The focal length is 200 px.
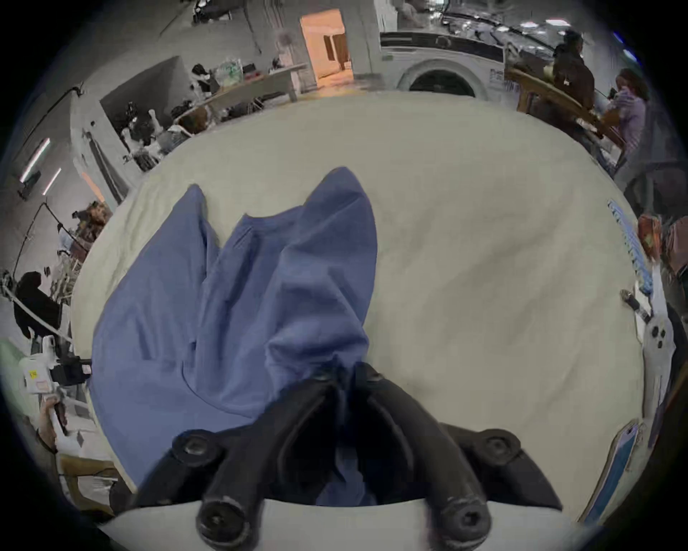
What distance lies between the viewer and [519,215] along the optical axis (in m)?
0.159

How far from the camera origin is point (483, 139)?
0.239m

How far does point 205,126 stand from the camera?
9.140 ft

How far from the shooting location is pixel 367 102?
0.417 metres

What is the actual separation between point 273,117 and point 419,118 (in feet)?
1.525

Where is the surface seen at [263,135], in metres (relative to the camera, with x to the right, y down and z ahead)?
(-0.187, -0.327, 0.380)

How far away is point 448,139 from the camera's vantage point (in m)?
0.243

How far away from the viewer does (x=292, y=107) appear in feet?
1.774

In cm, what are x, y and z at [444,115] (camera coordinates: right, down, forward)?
(21.5, -34.3, 31.2)

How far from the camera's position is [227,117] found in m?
2.305

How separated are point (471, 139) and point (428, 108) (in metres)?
0.206

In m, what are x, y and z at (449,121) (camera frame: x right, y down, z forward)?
(0.207, -0.300, 0.287)

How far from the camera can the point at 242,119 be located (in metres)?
0.640

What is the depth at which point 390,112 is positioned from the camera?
0.339 m
